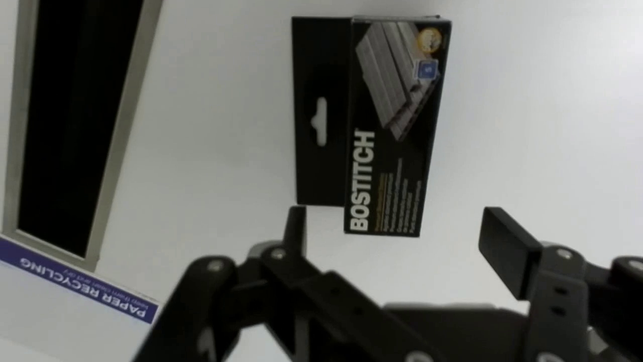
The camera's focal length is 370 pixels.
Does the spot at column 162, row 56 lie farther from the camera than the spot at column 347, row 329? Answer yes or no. Yes.
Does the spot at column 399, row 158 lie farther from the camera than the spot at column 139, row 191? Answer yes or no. No.
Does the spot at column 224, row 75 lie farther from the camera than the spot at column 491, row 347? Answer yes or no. Yes.
